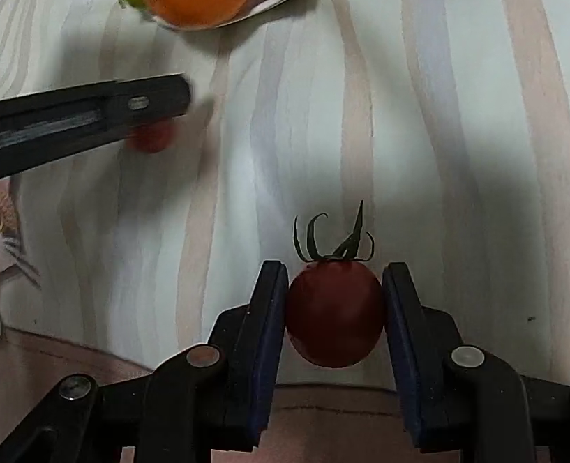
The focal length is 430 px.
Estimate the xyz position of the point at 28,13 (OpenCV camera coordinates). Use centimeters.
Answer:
(-20.9, -15.9, 26.2)

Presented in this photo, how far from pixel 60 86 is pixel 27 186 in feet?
0.22

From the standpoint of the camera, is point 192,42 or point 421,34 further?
point 192,42

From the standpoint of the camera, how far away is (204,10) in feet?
0.51

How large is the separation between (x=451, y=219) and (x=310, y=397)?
0.09 metres

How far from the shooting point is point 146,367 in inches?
7.79

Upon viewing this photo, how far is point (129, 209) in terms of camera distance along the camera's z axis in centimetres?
20.3

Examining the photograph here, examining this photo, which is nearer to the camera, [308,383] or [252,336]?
[252,336]

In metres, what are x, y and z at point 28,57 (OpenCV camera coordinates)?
(-0.192, -0.116, 0.254)

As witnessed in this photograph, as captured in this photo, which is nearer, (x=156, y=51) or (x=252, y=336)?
(x=252, y=336)

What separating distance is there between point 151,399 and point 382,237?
96 millimetres

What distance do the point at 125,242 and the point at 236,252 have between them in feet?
0.21

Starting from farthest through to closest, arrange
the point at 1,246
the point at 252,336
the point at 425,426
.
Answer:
the point at 1,246 → the point at 252,336 → the point at 425,426

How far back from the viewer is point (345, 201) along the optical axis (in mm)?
151

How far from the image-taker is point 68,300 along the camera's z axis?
8.65 inches

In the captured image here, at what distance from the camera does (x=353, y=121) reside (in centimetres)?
15.0

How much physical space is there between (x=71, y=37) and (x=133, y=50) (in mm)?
65

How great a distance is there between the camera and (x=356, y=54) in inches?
5.89

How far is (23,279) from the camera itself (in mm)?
233

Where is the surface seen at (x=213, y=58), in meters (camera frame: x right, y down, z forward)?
(-0.036, -0.082, 0.194)

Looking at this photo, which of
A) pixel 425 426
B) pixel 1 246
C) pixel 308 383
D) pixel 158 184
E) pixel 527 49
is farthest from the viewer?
pixel 1 246

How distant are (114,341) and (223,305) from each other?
0.243 feet

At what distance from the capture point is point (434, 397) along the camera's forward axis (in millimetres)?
73
